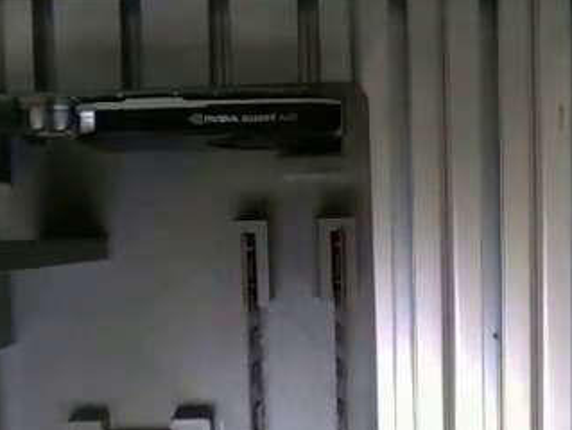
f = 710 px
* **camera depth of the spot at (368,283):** 12.3 inches
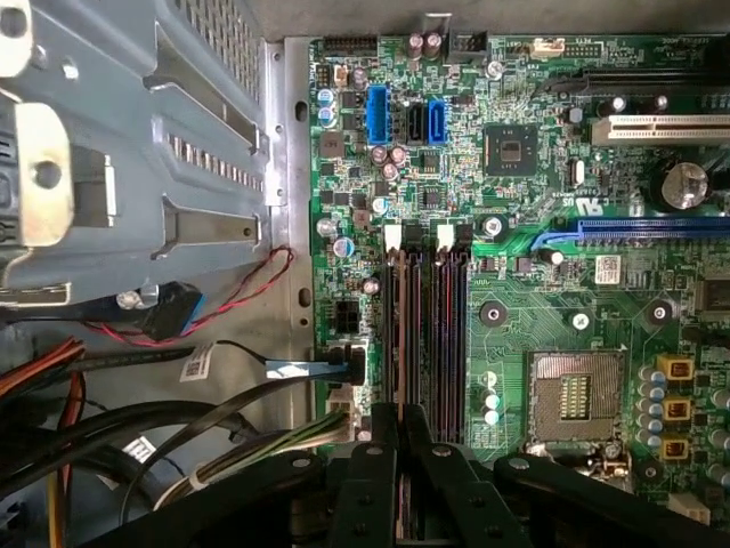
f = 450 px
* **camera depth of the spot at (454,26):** 7.2 inches
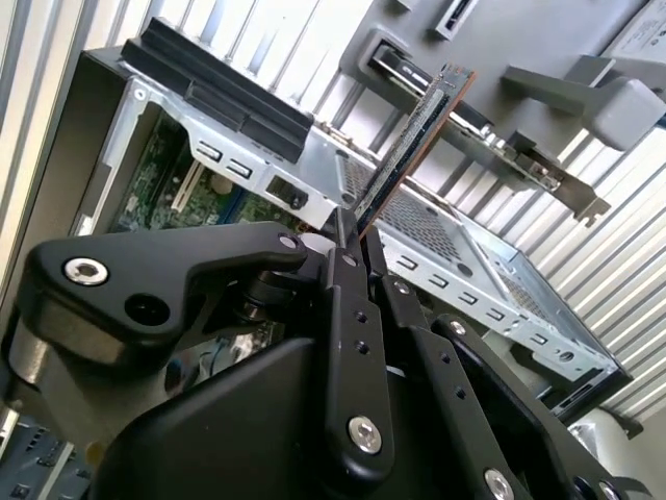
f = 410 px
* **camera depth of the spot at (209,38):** 12.3 inches
